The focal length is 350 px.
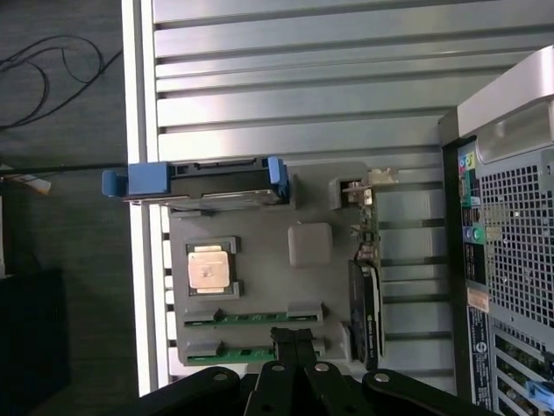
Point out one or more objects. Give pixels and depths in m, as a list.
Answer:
- grey holder [259,266]: 0.370 m
- ram [258,317]: 0.358 m
- tabletop [285,95]: 0.382 m

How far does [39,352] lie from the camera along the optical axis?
1151mm

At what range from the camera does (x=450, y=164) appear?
0.35 meters

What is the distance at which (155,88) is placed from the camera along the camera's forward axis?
0.40 m

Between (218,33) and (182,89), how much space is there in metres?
0.07

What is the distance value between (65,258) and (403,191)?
51.61 inches

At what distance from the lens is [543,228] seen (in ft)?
0.76

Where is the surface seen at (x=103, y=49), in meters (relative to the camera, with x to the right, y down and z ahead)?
(-0.656, -0.600, 1.300)

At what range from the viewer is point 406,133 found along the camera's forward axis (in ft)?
1.21

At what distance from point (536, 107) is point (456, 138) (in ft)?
0.30

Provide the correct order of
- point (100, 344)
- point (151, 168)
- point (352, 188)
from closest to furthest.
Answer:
point (151, 168) → point (352, 188) → point (100, 344)

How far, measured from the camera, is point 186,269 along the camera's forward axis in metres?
0.38

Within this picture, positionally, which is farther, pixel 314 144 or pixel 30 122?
pixel 30 122

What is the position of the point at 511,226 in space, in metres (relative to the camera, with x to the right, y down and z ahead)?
(0.184, 0.015, 0.268)

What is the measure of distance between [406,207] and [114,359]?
1.26m

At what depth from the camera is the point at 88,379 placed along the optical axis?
4.084ft

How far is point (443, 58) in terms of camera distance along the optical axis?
1.215 ft

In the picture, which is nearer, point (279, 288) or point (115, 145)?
point (279, 288)
